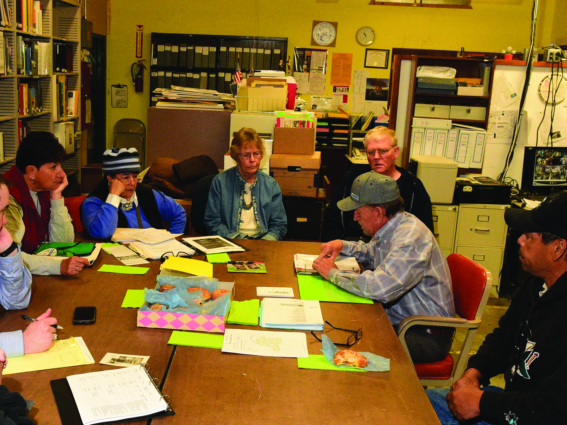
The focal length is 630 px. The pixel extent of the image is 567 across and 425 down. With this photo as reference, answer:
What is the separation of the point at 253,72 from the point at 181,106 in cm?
78

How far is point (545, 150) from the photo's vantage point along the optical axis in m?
5.72

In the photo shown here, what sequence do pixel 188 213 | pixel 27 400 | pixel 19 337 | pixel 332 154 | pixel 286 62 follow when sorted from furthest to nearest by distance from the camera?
pixel 286 62 > pixel 332 154 > pixel 188 213 > pixel 19 337 > pixel 27 400

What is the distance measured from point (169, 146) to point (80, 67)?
84.2 inches

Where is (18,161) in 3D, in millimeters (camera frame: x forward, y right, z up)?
(3383, -1465, 282)

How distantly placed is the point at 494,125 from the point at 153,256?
4006 mm

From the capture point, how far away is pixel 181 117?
548 centimetres

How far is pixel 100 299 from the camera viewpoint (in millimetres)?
2472

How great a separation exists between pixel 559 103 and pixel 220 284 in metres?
4.44

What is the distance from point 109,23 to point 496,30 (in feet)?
16.6

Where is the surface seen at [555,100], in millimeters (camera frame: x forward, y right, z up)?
(5889, 2399, 987)

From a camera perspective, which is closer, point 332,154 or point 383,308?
point 383,308

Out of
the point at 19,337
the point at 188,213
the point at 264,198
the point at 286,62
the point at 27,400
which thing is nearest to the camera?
the point at 27,400

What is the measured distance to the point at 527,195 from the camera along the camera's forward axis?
5.72 metres

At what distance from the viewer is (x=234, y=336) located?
2206 mm

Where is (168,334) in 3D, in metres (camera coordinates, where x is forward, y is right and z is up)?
(2.20, -0.41, -0.43)

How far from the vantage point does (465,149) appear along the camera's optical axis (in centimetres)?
596

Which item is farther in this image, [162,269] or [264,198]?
[264,198]

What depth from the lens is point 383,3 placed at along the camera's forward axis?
27.8ft

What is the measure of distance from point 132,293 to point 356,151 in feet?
14.0

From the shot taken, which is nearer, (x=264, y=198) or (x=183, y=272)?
(x=183, y=272)

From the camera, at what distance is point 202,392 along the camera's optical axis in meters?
1.80

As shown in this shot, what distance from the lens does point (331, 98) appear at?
333 inches
